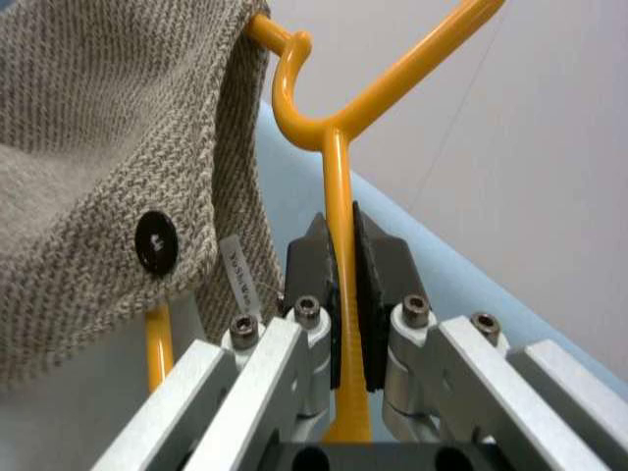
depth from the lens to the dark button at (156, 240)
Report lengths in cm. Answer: approximately 13.6 centimetres
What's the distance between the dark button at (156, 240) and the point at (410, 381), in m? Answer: approximately 0.109 metres
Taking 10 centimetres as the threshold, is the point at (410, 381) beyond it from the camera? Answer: no
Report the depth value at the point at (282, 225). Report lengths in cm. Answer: approximately 65.8 centimetres
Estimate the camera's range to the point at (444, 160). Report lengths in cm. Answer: approximately 59.5 centimetres
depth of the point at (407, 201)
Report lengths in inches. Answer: approximately 24.6 inches
